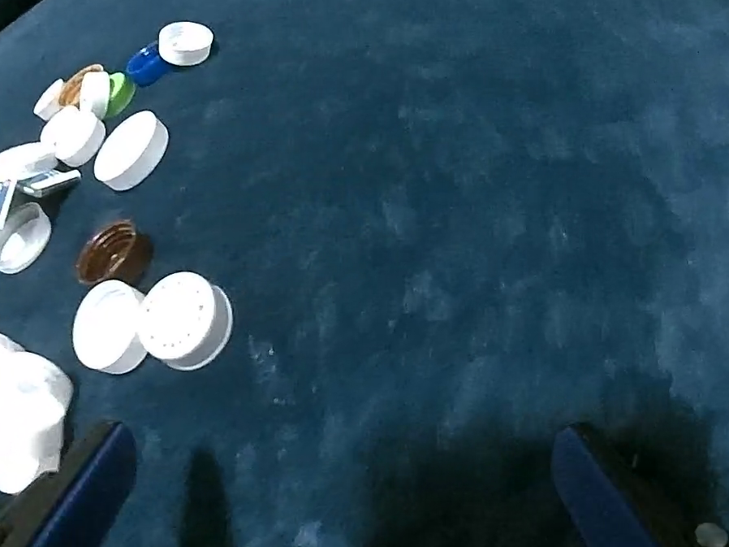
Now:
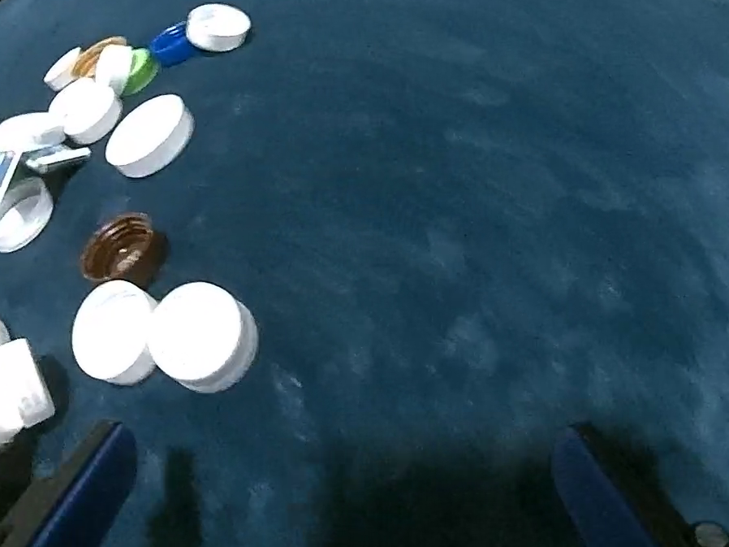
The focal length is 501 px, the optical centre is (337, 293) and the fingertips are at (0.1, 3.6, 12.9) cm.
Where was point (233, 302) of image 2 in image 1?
[208, 285]
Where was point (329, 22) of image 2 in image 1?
[289, 23]
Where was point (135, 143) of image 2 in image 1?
[116, 159]
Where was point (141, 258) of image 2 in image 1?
[128, 258]
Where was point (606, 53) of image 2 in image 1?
[552, 13]
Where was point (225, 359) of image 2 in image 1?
[204, 336]
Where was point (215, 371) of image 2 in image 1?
[196, 347]
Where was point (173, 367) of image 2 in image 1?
[160, 350]
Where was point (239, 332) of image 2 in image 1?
[214, 311]
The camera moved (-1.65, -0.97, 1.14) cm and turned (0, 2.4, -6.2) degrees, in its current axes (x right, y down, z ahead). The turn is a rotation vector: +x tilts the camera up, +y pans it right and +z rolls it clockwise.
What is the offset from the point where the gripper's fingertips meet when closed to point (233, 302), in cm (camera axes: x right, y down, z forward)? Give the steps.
Same point in image 1: (208, 285)
Lens distortion: small
With the camera's turn undone = (208, 285) rotated by (0, -2.4, 6.2) degrees = (187, 270)
Disparity in x = 187 - 233 = -46 px
Pixels from centre = 187 - 337 = -150 px
Depth = (focal length · move right - pixels from centre · move ahead) / disparity = (501 · (-1.65) - (-150) · 1.14) / (-46) = (-826.65 - (-171)) / (-46) = -655.65 / (-46) = 14.3 cm
Right of the camera = (x - centre x) · depth / focal length = (233 - 337) · 14.3 / 501 = -3.0 cm
Down from the camera = (y - centre y) · depth / focal length = (302 - 293) · 14.3 / 501 = 0.3 cm
From the fingertips = (right, down, depth) - fingertips = (-3.0, 0.3, 14.3) - (0.1, 3.6, 12.9) = (-3.1, -3.3, 1.4) cm
Between the fingers? no
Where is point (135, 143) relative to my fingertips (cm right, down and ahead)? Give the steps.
Same point in image 1: (116, 159)
Lens distortion: too large to triangulate
Estimated depth ≈ 19.8 cm
Right of the camera ≈ -8.8 cm
Down from the camera ≈ -6.5 cm
From the fingertips = (right, down, depth) - fingertips = (-8.8, -6.5, 19.8) - (0.1, 3.6, 12.9) = (-8.9, -10.1, 6.9) cm
Between the fingers? no
